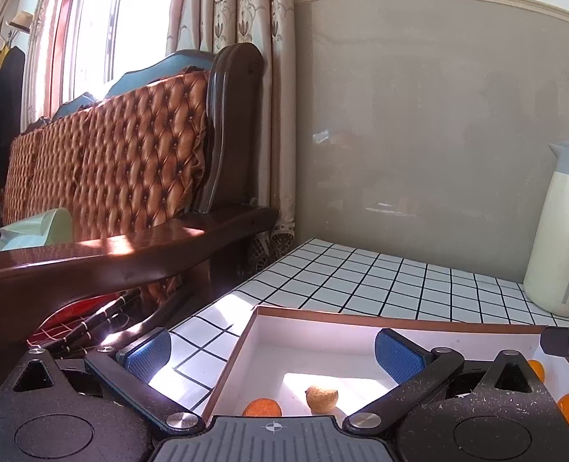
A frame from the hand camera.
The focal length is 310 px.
### Which one is less deep in the scene, the spot at <211, 6> or the spot at <486, 61>? Answer in JSON.
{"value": "spot at <486, 61>"}

### Does the gap between the lens and the spot at <189, 274> exceed 90 centimetres? Answer in JSON.
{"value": false}

### Could you check which is nearer to the camera, the spot at <177, 444> or the spot at <259, 28>? Answer in JSON.
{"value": "spot at <177, 444>"}

### How far off is the spot at <277, 295> from whoever took this picture in centimeters? A rough figure will do. Answer in JSON.
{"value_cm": 40}

